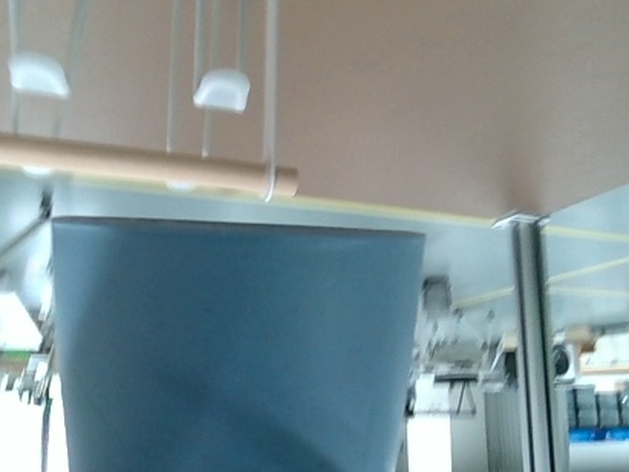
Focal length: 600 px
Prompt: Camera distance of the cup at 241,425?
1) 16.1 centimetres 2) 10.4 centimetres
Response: 2) 10.4 centimetres

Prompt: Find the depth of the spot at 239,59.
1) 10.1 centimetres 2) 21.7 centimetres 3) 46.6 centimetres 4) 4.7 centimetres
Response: 3) 46.6 centimetres

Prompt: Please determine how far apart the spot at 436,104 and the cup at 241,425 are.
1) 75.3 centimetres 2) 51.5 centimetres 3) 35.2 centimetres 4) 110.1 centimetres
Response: 2) 51.5 centimetres

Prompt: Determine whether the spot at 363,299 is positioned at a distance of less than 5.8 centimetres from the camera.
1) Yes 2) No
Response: 2) No

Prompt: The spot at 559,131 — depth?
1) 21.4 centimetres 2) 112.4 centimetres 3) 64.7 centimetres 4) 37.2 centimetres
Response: 3) 64.7 centimetres

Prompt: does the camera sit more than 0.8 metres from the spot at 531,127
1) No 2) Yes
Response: 1) No

